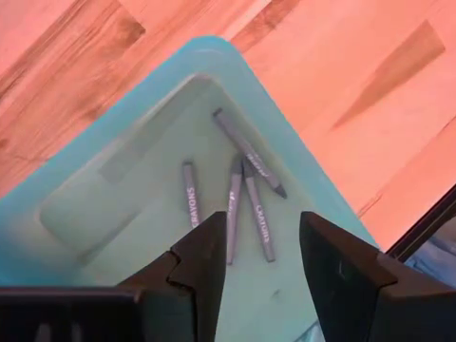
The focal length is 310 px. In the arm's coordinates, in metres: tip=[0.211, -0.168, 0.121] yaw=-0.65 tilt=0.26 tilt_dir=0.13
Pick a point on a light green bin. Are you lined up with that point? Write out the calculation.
Light green bin: at (48, 204)
Where the gripper would land: (221, 168)
Error right in the image ≈ -0.131 m
Error up in the image ≈ -0.024 m
Image right, in the arm's axes = (cos(yaw), sin(yaw)) = (cos(-0.65), sin(-0.65)) = (0.796, -0.605)
Image up, in the arm's axes = (-sin(yaw), cos(yaw)) = (0.605, 0.796)
Move = error right × image right + error up × image up = -0.131 × (0.796, -0.605) + (-0.024) × (0.605, 0.796) = (-0.119, 0.060) m
Target = tip + move = (0.211, -0.168) + (-0.119, 0.060) = (0.092, -0.108) m
Length of the move = √((-0.119)² + 0.060²) = 0.133 m
Lined up (within 0.02 m)? 0.133 ≥ 0.02, so no
